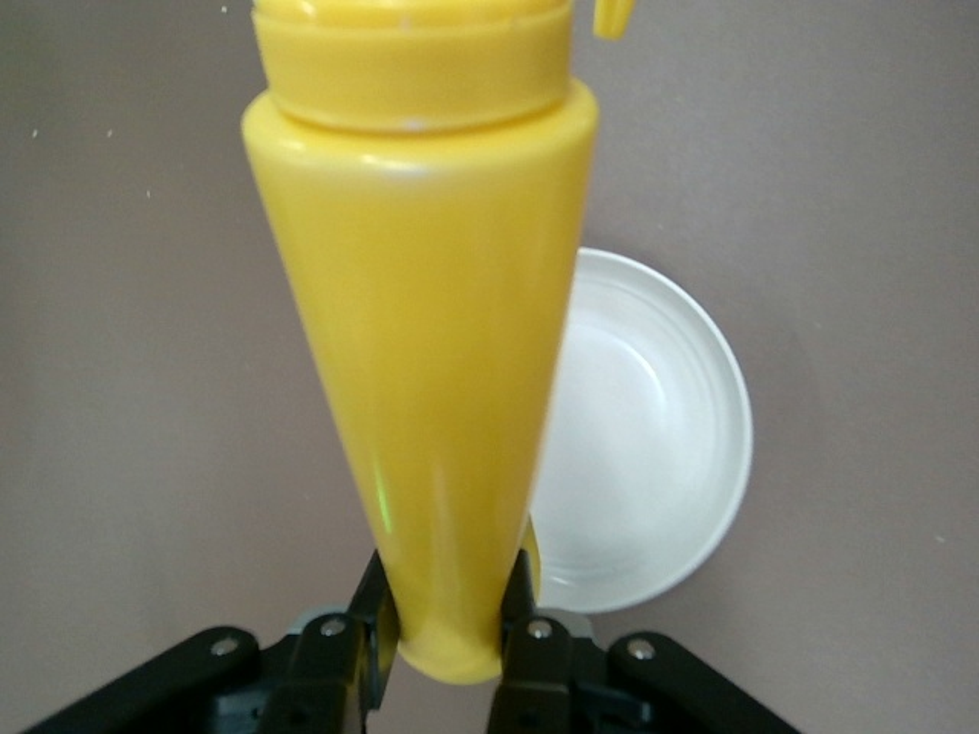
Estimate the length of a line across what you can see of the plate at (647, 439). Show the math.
True span ≈ 17.2 cm
Opposite edges: (617, 607), (678, 286)
Apparent span = √((678 − 617)² + (607 − 286)²) = 327 px
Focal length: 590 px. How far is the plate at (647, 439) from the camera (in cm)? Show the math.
Distance from the camera = focal length × true span / apparent span = 590 × 17.2 / 327 = 31.0 cm
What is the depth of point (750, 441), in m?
0.29
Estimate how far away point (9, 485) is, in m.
0.47
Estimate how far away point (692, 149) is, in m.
0.33
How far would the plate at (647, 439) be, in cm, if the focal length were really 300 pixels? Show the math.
Distance from the camera = focal length × true span / apparent span = 300 × 17.2 / 327 = 15.8 cm
